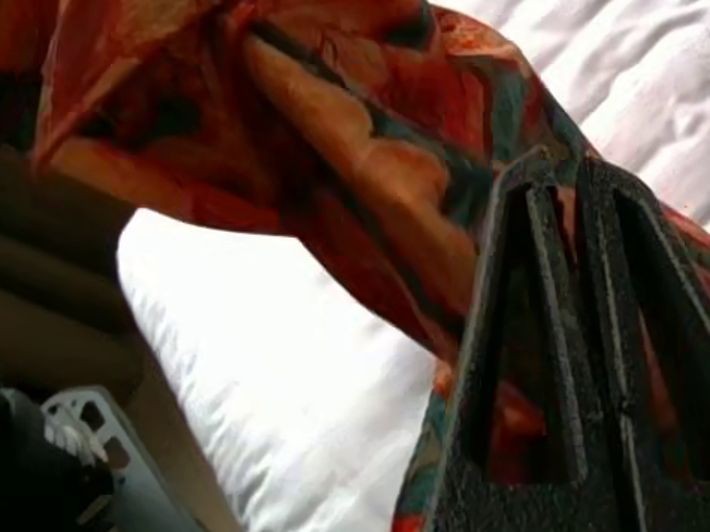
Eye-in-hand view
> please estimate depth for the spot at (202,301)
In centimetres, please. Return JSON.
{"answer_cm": 83.9}
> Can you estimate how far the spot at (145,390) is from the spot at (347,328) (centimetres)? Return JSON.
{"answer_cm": 108.0}
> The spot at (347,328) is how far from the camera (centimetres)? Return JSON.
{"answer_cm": 72.0}
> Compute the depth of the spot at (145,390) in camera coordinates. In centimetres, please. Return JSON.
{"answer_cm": 172.9}
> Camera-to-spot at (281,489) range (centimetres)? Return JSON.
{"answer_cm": 71.2}
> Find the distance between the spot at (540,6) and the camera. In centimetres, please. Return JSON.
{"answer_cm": 72.5}
